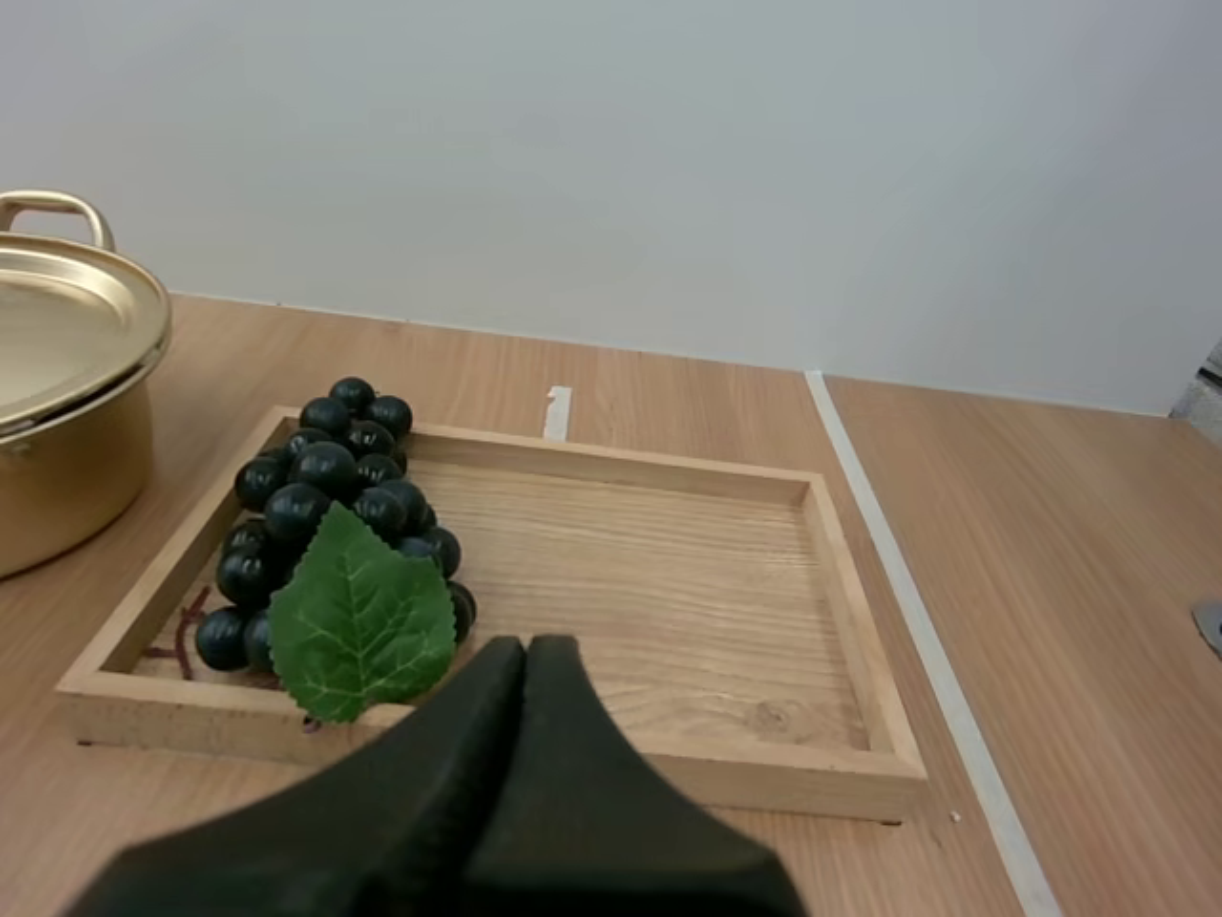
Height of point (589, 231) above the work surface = 7.4 cm
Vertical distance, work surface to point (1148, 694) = 0.0 cm
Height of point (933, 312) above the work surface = 5.2 cm
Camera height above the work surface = 22.1 cm
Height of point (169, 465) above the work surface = 0.0 cm
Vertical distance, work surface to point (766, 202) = 10.5 cm
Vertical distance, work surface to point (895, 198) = 11.8 cm
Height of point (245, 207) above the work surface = 6.1 cm
